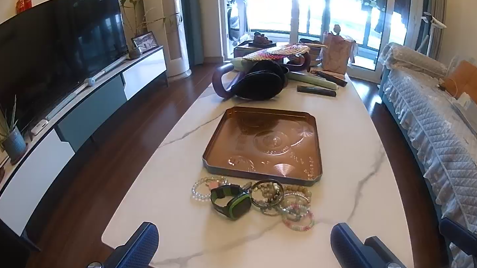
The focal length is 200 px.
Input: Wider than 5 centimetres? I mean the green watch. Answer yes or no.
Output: yes
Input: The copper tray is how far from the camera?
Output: approximately 48.0 centimetres
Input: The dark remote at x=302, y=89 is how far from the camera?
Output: approximately 68.3 centimetres
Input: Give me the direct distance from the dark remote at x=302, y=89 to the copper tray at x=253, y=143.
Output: approximately 35.6 centimetres
